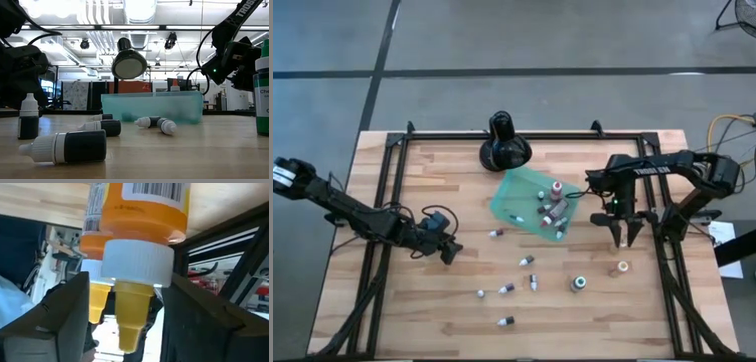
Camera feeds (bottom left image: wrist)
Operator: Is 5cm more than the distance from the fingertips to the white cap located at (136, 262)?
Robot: yes
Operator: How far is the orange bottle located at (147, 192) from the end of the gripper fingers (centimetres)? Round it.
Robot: 4cm
